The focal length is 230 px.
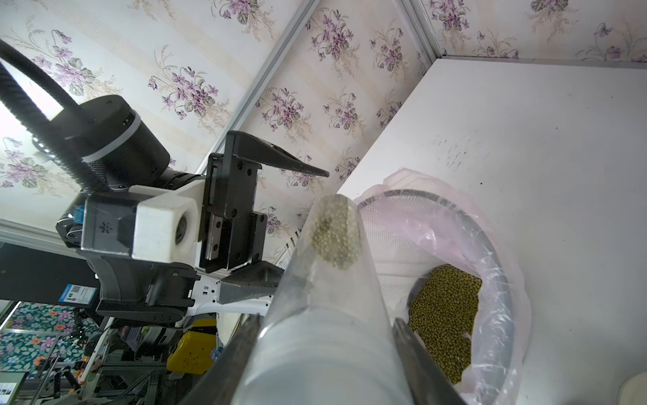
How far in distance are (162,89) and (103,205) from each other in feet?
1.755

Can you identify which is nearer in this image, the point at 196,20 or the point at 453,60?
the point at 196,20

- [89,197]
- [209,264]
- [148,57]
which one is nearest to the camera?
[89,197]

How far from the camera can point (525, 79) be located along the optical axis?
503mm

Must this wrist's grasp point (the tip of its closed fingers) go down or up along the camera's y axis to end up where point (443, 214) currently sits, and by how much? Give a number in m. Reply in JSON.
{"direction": "up", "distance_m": 0.038}

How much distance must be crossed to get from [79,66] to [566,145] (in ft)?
3.098

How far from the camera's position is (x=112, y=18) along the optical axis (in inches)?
17.50

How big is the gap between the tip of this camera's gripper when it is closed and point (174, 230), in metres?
0.098

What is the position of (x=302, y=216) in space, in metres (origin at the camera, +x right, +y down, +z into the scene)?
(-0.087, 0.055, 0.860)

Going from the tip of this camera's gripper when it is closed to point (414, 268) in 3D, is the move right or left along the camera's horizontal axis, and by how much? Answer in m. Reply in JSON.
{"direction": "right", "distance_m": 0.169}

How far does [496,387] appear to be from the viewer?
0.156 m

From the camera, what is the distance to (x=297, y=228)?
0.877 meters

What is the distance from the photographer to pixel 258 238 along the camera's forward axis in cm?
24.7

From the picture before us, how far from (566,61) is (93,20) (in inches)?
37.72

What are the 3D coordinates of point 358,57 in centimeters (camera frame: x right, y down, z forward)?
(9.5, -39.6, 67.0)

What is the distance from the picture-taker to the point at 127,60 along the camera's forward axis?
0.481 meters

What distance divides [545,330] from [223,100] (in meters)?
0.764

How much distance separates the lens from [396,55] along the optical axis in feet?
2.340

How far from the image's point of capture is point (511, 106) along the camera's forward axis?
50.0 centimetres

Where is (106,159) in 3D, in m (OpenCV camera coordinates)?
(-0.170, -0.030, 0.175)

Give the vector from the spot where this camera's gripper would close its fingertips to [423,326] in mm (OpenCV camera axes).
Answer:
(186, 172, 338)

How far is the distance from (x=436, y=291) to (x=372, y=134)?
542mm

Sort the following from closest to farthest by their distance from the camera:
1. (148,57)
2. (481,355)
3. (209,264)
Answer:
(481,355)
(209,264)
(148,57)

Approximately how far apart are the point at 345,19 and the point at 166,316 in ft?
2.461

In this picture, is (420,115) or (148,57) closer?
(148,57)

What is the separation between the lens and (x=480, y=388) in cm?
16.1

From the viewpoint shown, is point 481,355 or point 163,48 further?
point 163,48
